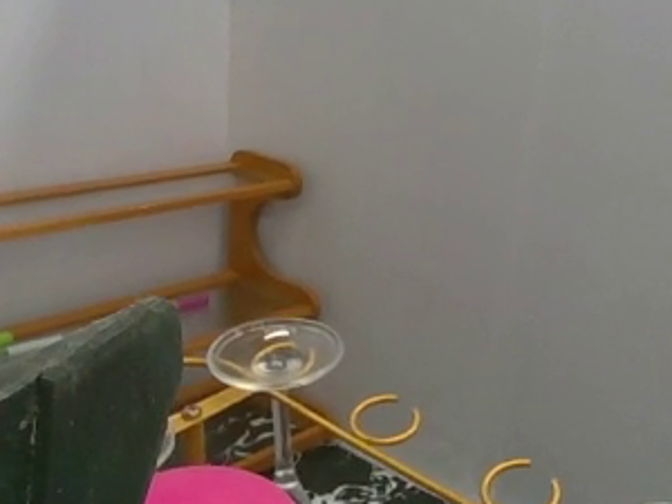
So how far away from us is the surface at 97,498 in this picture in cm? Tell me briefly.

12.3cm from the camera.

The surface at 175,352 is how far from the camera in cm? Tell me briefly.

The surface at 175,352 sits about 15.5cm away.

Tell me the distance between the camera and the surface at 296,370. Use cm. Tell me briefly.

Maybe 46.5cm.

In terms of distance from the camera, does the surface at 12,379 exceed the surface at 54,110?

Nope

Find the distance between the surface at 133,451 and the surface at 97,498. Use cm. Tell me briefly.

roughly 1.3cm

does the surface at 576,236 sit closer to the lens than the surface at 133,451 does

Nope

